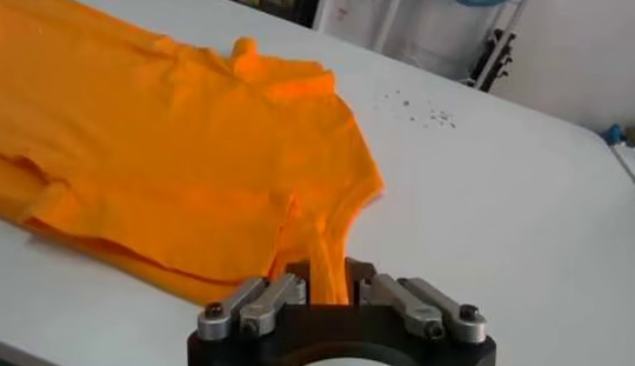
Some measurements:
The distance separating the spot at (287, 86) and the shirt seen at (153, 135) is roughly 17.8 centimeters.
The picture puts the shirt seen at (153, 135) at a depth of 35.2 centimeters.
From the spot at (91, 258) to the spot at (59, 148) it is 11.1 centimeters.
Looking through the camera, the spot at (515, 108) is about 64.2 centimeters away.
